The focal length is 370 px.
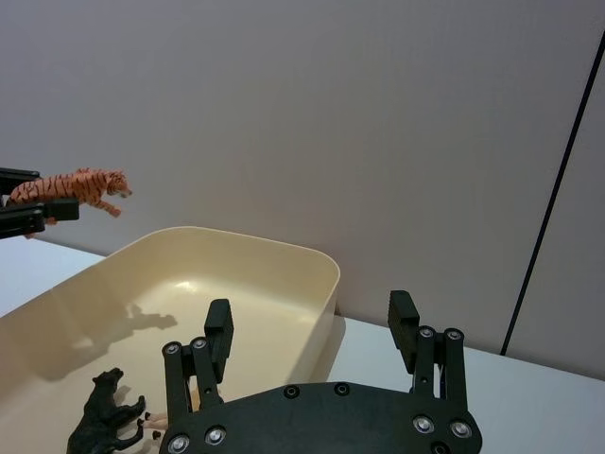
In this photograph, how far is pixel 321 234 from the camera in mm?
410

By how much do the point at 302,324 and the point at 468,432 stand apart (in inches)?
12.82

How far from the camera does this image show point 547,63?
27.1cm

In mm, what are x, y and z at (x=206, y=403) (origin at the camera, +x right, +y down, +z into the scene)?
(-32, 60, 126)

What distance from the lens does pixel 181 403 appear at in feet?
0.43

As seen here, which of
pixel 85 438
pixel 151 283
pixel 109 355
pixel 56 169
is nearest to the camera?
pixel 85 438

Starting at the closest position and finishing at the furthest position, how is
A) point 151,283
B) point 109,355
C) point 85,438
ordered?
1. point 85,438
2. point 109,355
3. point 151,283

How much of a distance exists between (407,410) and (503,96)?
27.1cm

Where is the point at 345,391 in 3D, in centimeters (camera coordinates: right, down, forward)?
(1.4, 5.1, 11.6)

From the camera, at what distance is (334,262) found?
393 mm

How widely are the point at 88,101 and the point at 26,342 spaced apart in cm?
28.1

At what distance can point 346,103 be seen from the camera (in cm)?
33.7

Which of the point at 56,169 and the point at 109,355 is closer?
the point at 109,355

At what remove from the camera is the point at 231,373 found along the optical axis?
0.36 metres

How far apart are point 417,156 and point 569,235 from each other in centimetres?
14.4

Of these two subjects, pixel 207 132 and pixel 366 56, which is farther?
pixel 207 132

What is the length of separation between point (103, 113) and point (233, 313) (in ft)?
0.94

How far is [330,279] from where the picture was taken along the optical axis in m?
0.40

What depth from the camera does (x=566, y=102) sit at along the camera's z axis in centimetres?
27.4

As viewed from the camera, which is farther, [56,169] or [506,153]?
[56,169]

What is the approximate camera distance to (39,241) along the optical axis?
577 mm

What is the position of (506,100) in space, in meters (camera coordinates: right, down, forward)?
(0.161, -0.099, 0.289)

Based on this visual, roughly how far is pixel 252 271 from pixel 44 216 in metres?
0.23
